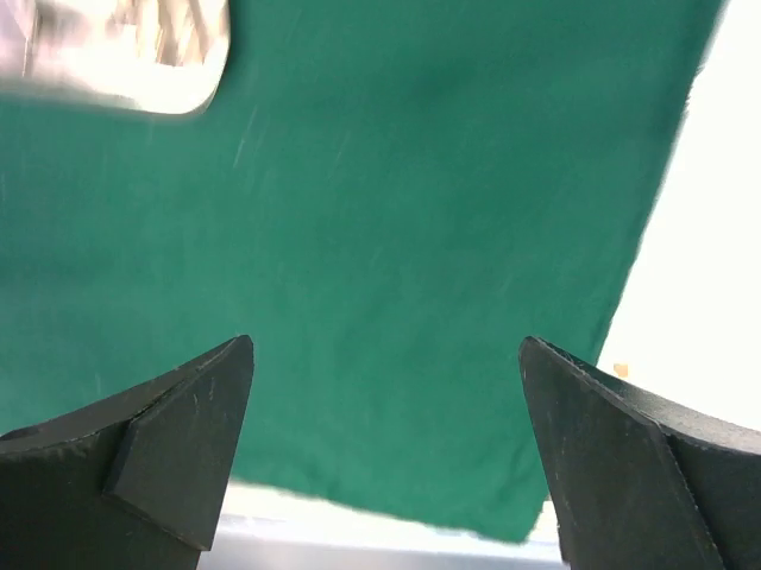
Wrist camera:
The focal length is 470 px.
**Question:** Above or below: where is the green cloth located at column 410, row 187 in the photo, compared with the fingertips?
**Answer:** above

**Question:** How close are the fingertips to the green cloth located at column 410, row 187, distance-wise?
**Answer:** 108 millimeters

